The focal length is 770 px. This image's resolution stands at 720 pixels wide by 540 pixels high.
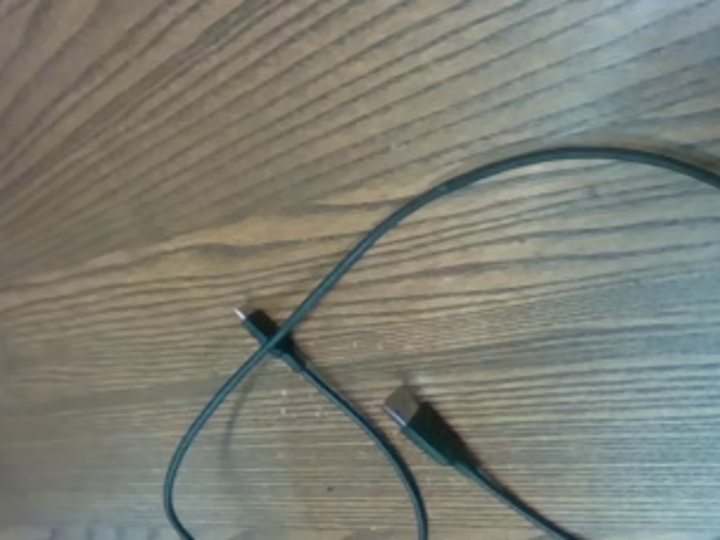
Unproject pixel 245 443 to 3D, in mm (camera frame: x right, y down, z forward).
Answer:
(-58, 90, 401)

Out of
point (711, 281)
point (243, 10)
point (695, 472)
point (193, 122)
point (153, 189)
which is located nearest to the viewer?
point (711, 281)

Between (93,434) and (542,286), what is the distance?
0.983ft

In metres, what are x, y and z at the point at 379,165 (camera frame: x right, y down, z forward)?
(0.008, -0.041, 0.307)

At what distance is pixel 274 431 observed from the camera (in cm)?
38.7

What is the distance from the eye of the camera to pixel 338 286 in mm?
337

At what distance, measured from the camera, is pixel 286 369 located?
369 mm

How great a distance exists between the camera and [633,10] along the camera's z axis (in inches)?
9.54

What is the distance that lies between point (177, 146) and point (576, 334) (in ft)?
0.637

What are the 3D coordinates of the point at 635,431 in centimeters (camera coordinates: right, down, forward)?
(10.7, 6.3, 28.7)

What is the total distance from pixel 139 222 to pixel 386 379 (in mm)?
144

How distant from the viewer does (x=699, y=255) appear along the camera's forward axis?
25.5 centimetres

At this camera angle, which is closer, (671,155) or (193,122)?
(671,155)

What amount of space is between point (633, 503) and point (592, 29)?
182mm

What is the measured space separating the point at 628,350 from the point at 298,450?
0.583 ft

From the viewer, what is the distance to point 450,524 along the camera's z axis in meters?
0.349

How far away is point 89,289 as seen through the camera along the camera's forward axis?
420mm

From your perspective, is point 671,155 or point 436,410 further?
point 436,410

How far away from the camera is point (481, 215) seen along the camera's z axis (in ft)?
0.957

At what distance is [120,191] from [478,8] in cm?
20.1

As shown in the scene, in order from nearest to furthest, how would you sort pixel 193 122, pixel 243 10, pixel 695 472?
pixel 695 472 < pixel 243 10 < pixel 193 122

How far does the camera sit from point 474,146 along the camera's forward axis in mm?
285

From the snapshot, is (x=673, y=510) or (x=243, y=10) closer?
(x=673, y=510)
